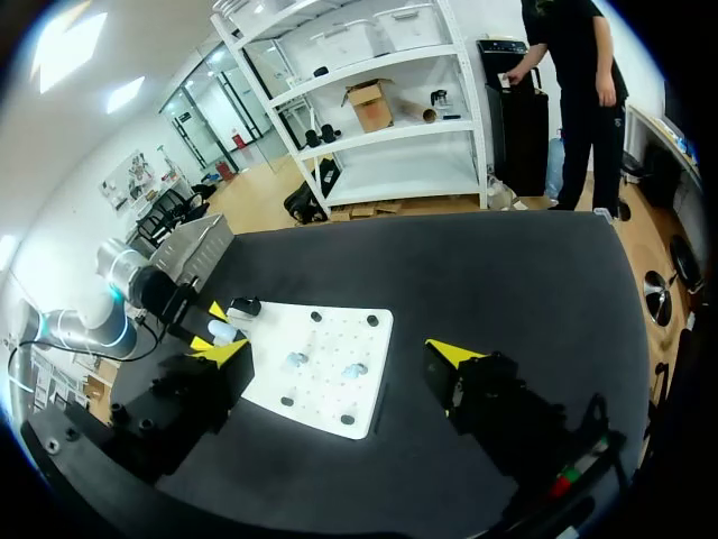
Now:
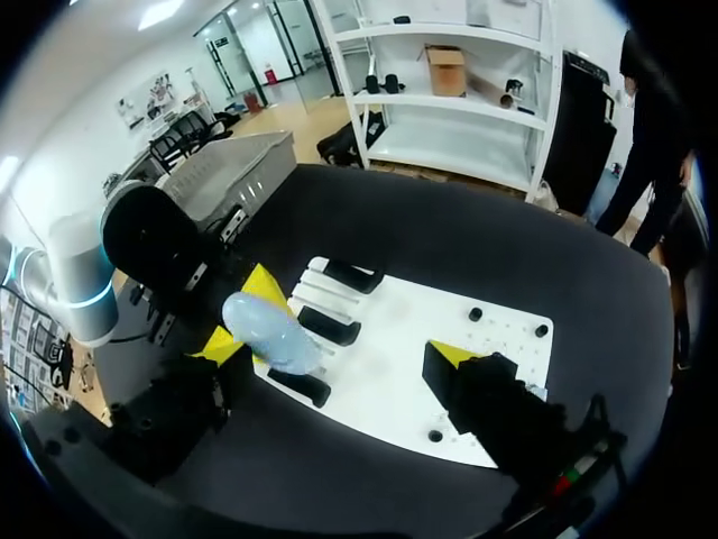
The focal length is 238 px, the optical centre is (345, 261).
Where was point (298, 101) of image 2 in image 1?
[264, 163]
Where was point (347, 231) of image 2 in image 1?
[254, 280]
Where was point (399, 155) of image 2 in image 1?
[355, 196]
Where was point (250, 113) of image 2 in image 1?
[225, 181]
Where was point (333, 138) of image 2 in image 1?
[296, 194]
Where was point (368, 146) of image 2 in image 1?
[325, 195]
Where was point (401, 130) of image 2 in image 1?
[353, 172]
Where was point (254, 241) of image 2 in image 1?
[206, 298]
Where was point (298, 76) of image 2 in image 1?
[258, 139]
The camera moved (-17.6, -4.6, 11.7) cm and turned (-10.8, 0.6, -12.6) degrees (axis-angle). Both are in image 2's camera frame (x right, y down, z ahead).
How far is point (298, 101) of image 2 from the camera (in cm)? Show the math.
Match in image 1: (264, 163)
Lens distortion: too large to triangulate
Estimated depth ≈ 312.7 cm
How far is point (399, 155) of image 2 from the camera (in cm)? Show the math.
Match in image 1: (355, 196)
Lens distortion: too large to triangulate
Estimated depth ≈ 140.2 cm
